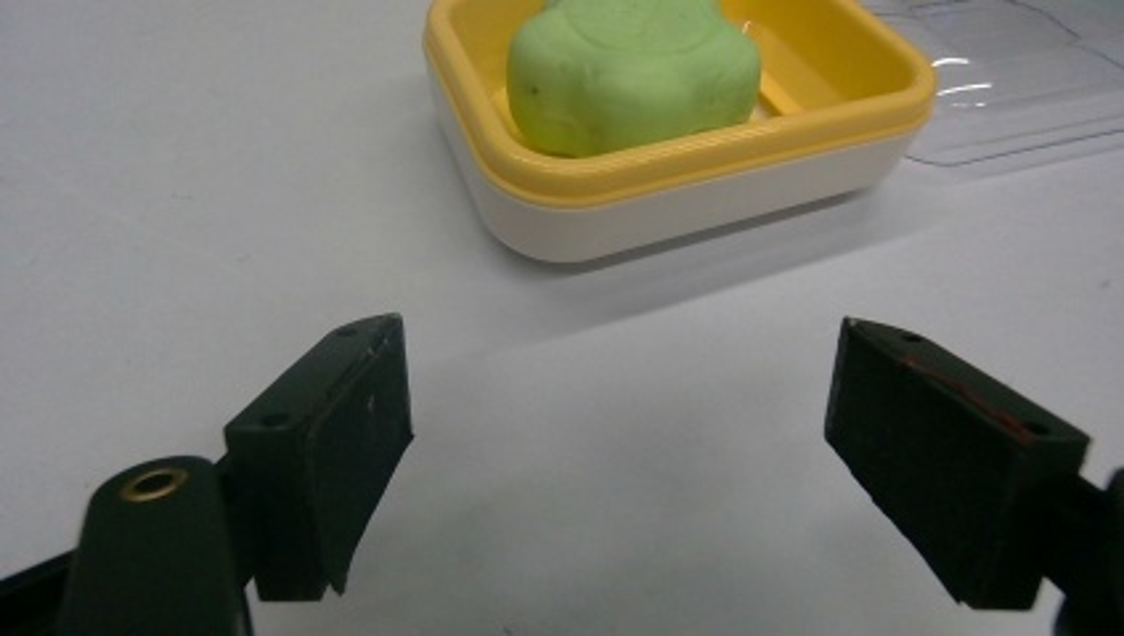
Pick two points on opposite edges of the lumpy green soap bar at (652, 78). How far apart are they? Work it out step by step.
Real size ~ 6.3 cm
Opposite edges: (507, 78), (759, 78)
Apparent size = 759 - 507 = 252 px
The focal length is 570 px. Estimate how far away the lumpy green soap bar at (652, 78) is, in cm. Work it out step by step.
Depth = focal length * real size / apparent size = 570 * 6.3 / 252 = 14.2 cm
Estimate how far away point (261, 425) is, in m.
0.063
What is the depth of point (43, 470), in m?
0.117
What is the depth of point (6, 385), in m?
0.128
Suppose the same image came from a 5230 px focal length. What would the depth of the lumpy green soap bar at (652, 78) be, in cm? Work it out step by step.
Depth = focal length * real size / apparent size = 5230 * 6.3 / 252 = 130.8 cm
